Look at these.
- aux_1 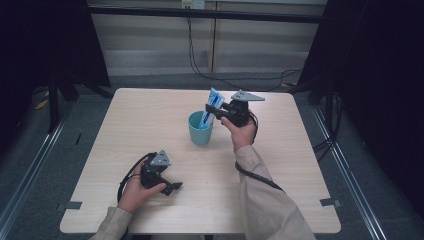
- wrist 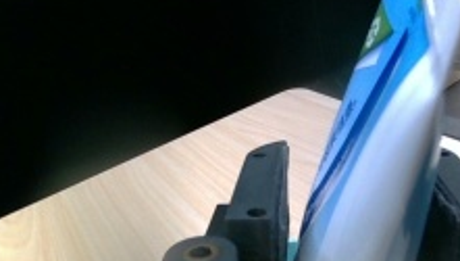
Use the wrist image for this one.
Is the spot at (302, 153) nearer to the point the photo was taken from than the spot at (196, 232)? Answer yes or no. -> no
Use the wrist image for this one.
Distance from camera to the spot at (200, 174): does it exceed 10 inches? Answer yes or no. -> yes
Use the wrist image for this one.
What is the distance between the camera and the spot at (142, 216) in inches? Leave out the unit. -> 16.2
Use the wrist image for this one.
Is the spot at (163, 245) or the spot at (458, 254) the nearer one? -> spot at (458, 254)
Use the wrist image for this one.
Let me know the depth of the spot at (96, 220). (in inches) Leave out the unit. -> 16.7
